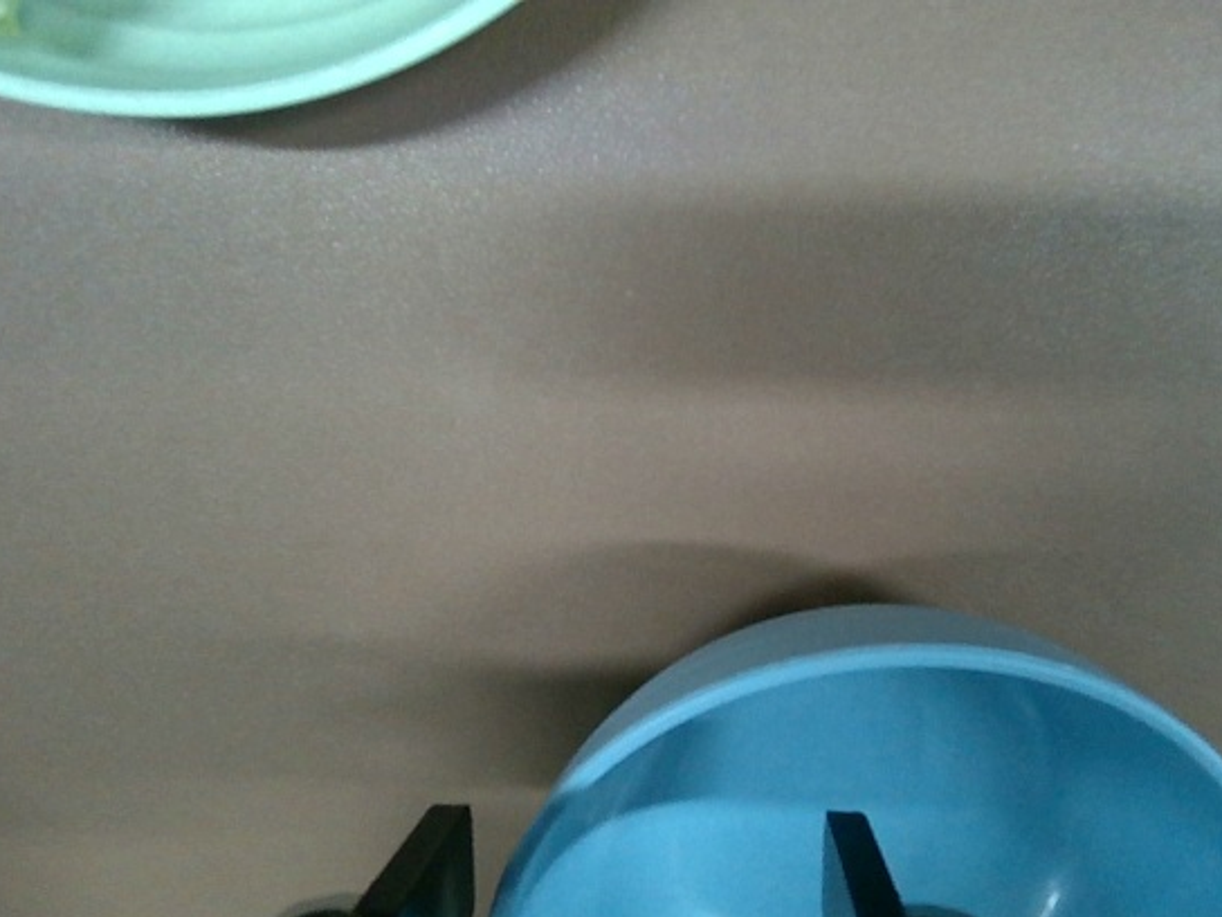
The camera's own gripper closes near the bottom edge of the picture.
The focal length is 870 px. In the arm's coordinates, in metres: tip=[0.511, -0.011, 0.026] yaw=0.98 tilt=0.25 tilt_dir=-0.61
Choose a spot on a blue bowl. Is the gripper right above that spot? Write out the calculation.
Blue bowl: pixel (1036, 799)
Where the gripper would land: (652, 806)
Gap right in the image ≈ 0.082 m
Gap up in the image ≈ 0.000 m
Image right, in the arm's axes = (cos(yaw), sin(yaw)) = (cos(0.98), sin(0.98)) = (0.557, 0.830)
Image up, in the arm's axes = (-sin(yaw), cos(yaw)) = (-0.830, 0.557)
Move = gap right * image right + gap up * image up = 0.082 * (0.557, 0.830) + 0.000 * (-0.830, 0.557) = (0.046, 0.068) m
Goal = tip + move = (0.511, -0.011) + (0.046, 0.068) = (0.557, 0.057) m
Length of the move = sqrt(0.046^2 + 0.068^2) = 0.082 m
Lined up (within 0.02 m)? 0.082 >= 0.02, so no
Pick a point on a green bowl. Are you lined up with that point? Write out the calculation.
Green bowl: pixel (122, 57)
Where the gripper would land: (652, 806)
Gap right in the image ≈ -0.073 m
Gap up in the image ≈ 0.141 m
Image right, in the arm's axes = (cos(yaw), sin(yaw)) = (cos(0.98), sin(0.98)) = (0.557, 0.830)
Image up, in the arm's axes = (-sin(yaw), cos(yaw)) = (-0.830, 0.557)
Move = gap right * image right + gap up * image up = -0.073 * (0.557, 0.830) + 0.141 * (-0.830, 0.557) = (-0.158, 0.018) m
Goal = tip + move = (0.511, -0.011) + (-0.158, 0.018) = (0.353, 0.007) m
Length of the move = sqrt((-0.158)^2 + 0.018^2) = 0.159 m
Lined up (within 0.02 m)? 0.159 >= 0.02, so no
